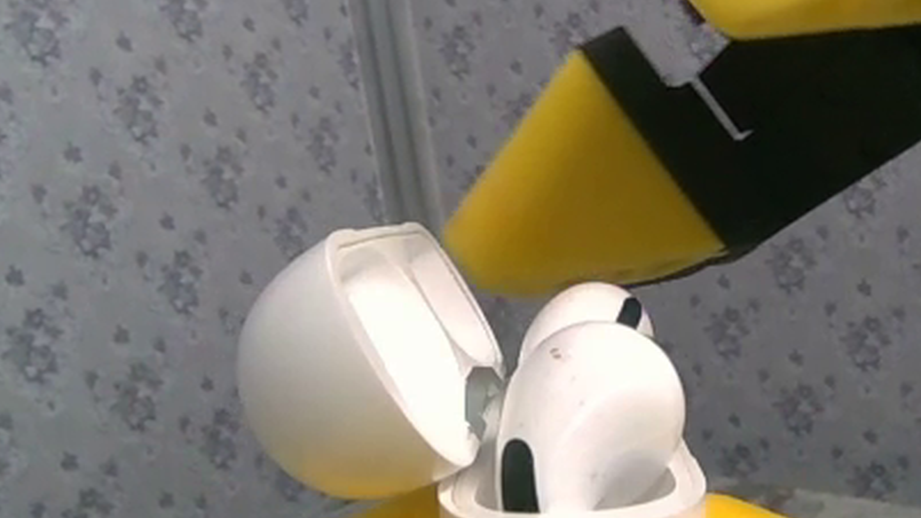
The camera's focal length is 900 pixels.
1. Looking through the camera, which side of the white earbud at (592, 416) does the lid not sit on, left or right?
right
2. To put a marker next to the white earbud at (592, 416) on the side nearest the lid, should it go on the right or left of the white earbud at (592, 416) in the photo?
left
